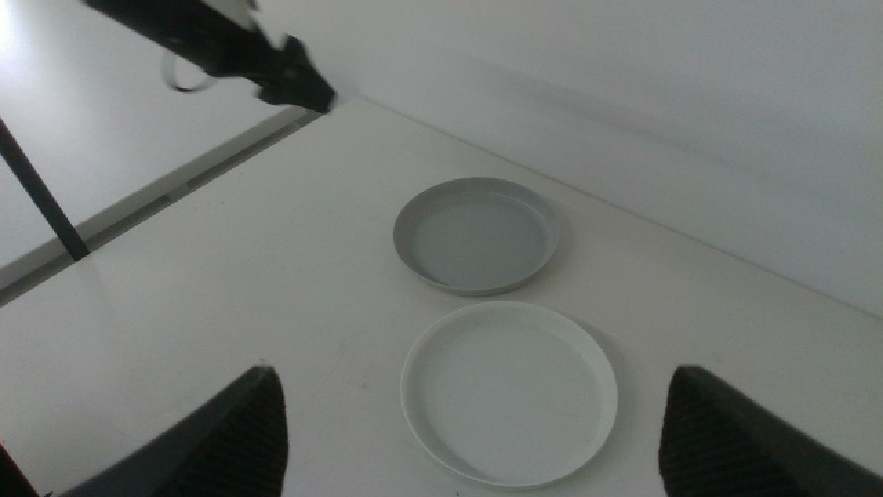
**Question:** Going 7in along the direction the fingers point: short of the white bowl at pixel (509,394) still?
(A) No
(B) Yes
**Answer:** B

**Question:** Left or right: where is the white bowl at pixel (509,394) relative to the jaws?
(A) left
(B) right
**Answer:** B

